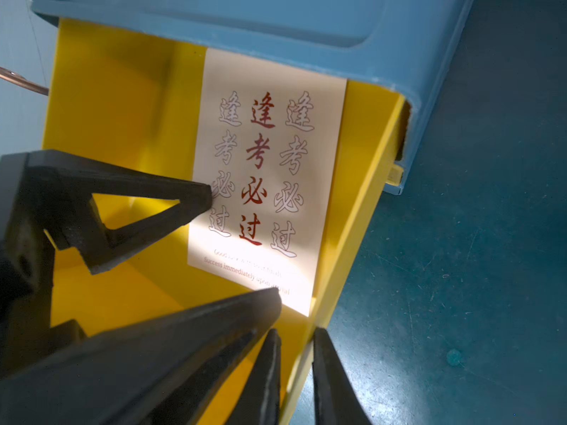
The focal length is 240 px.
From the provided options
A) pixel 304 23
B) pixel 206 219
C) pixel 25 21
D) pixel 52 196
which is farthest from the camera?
pixel 25 21

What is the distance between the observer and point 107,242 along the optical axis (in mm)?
126

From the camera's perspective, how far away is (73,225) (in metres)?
0.114

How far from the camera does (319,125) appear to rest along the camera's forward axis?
0.426 feet

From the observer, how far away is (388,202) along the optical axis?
10.44 inches

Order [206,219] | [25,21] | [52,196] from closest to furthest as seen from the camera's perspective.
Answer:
[52,196]
[206,219]
[25,21]

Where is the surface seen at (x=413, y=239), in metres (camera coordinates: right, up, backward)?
(0.140, -0.027, -0.253)

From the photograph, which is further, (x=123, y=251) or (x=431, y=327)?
(x=431, y=327)

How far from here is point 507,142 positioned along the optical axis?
0.225 metres

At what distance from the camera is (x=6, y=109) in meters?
0.475

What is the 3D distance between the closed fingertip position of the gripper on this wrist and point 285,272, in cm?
5.2

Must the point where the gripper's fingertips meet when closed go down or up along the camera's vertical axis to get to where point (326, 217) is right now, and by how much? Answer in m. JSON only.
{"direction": "up", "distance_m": 0.047}

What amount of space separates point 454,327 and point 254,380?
0.250m

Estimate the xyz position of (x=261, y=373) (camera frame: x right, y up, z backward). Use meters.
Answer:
(-0.006, -0.044, -0.071)

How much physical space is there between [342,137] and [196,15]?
3.16 inches

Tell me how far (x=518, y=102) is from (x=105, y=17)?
1.068 feet

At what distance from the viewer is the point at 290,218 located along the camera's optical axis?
14.1 cm

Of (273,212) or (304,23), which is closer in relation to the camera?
(304,23)

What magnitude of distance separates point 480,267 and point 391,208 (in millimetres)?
97

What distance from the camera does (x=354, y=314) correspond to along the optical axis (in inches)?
10.67

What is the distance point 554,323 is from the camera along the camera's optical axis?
20.5 centimetres

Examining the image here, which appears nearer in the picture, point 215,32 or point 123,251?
point 215,32

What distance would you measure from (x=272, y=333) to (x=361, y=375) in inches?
9.20

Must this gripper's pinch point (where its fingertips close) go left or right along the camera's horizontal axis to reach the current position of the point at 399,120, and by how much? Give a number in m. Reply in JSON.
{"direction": "right", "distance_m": 0.034}

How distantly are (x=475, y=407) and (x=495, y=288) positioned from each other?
0.352ft

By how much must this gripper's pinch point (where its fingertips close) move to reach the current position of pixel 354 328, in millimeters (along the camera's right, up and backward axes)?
(78, -73, -175)

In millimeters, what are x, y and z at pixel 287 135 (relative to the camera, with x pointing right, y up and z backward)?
(3, 42, -138)
